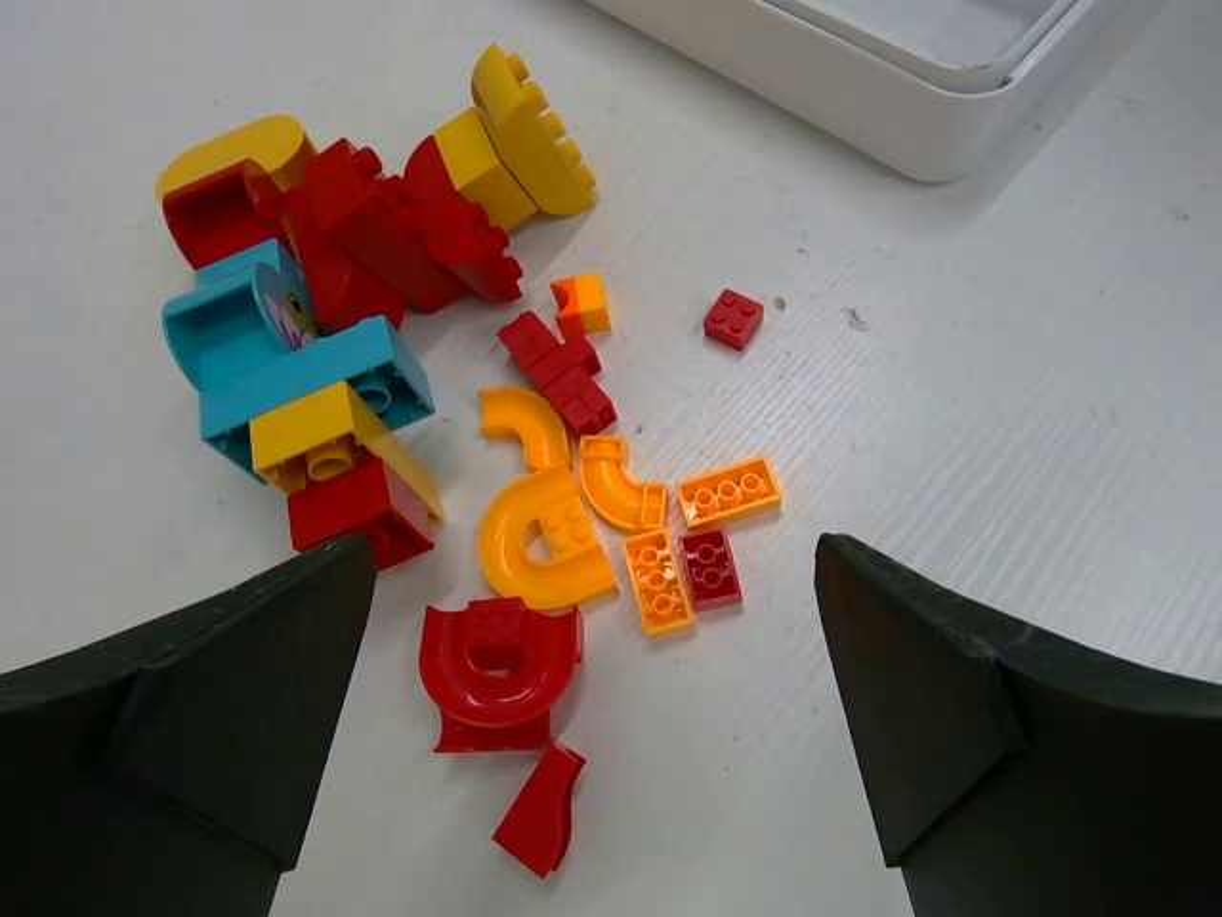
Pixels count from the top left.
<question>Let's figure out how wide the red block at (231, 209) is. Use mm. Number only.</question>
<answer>39</answer>
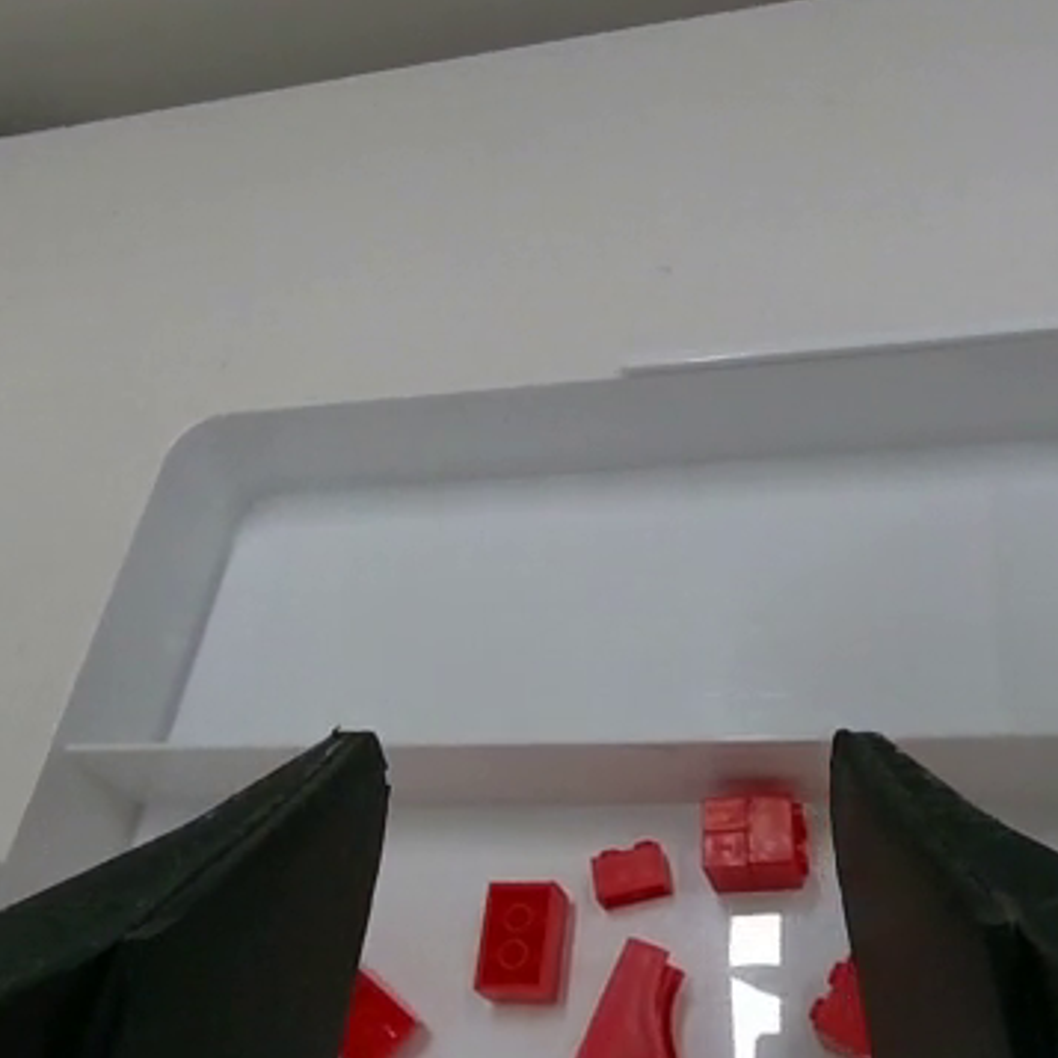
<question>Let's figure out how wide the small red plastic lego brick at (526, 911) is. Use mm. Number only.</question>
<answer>19</answer>
